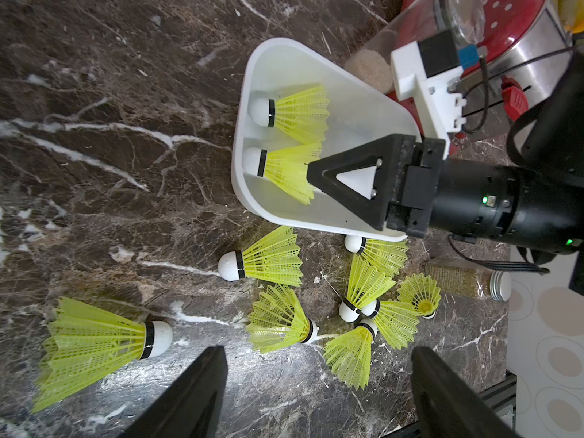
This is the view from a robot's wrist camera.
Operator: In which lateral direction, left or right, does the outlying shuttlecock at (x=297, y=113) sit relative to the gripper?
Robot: left
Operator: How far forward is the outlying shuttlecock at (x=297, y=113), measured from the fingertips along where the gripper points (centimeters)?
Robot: 21.0 cm
